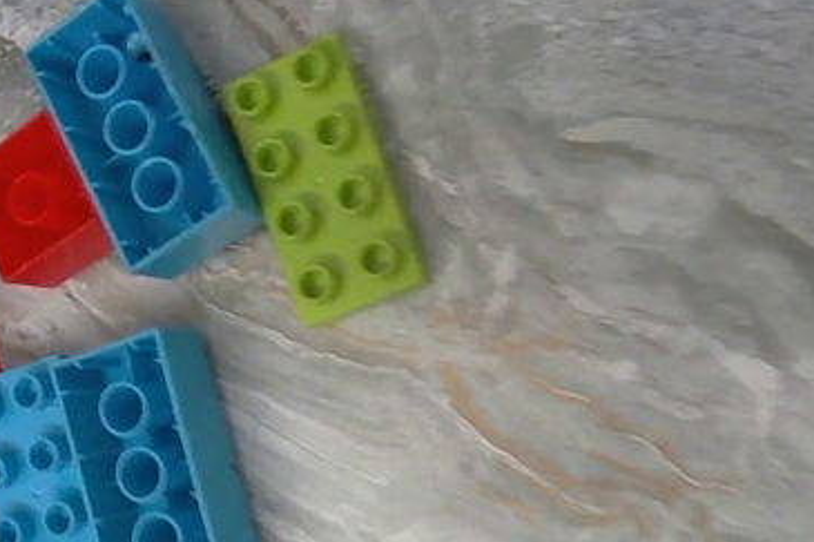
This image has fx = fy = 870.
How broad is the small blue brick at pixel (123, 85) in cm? 3.6
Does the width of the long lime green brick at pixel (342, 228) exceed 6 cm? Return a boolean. False
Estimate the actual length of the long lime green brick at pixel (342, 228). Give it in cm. 6.3
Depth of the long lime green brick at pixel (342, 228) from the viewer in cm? 20.5
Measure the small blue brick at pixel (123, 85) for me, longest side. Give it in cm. 6.7
